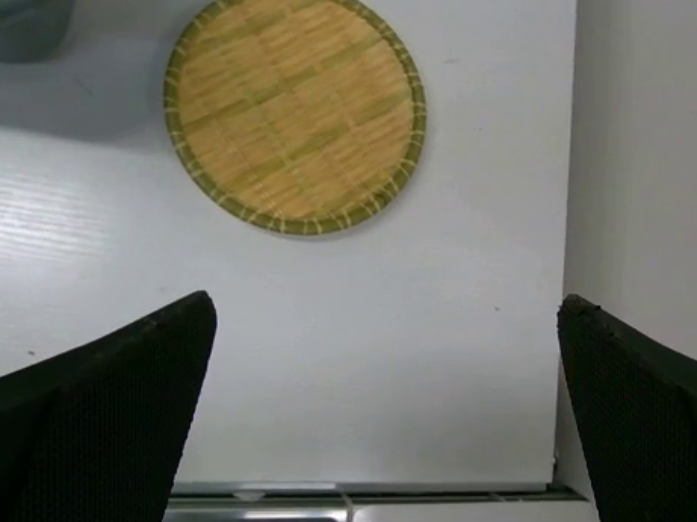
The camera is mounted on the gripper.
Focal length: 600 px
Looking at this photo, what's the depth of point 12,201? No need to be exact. approx. 15 inches
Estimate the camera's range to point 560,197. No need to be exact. approx. 18 inches
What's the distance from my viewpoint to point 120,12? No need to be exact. approx. 16 inches
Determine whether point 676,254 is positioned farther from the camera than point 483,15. no
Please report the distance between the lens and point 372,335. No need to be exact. approx. 17 inches
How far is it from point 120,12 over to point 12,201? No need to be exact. approx. 5 inches
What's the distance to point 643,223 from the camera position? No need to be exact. approx. 17 inches
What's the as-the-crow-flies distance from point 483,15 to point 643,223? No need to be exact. approx. 8 inches
